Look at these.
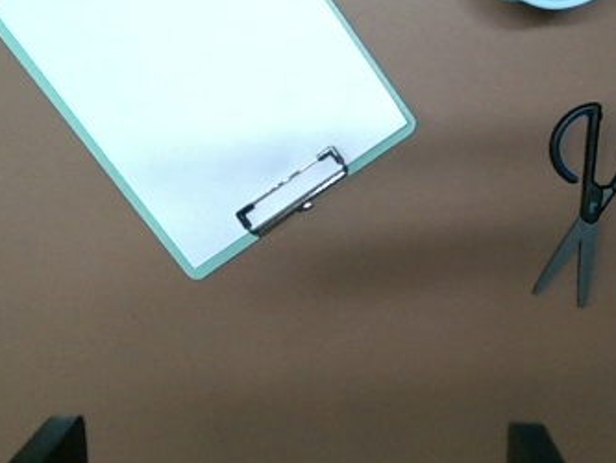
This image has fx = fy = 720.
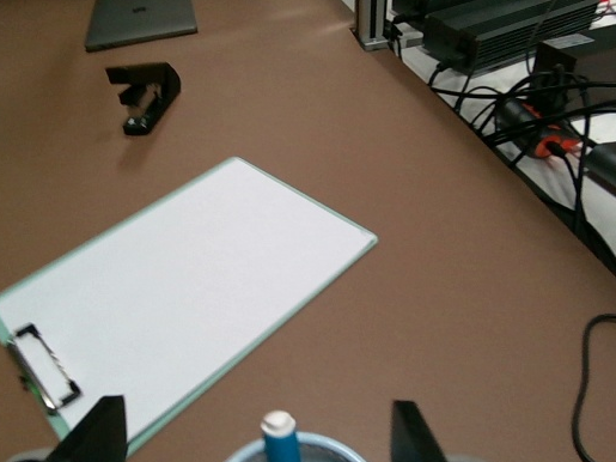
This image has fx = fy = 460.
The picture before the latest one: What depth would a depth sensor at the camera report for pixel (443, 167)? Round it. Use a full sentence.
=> Looking through the camera, pixel (443, 167) is about 55 centimeters away.
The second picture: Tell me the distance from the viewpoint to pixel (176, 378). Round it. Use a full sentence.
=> Pixel (176, 378) sits 35 centimeters from the camera.
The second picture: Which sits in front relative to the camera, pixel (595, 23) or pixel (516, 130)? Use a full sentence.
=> Between pixel (595, 23) and pixel (516, 130), the one closer to the camera is pixel (516, 130).
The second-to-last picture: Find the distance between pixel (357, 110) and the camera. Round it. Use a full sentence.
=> Seen from the camera, pixel (357, 110) lies at a depth of 54 centimeters.
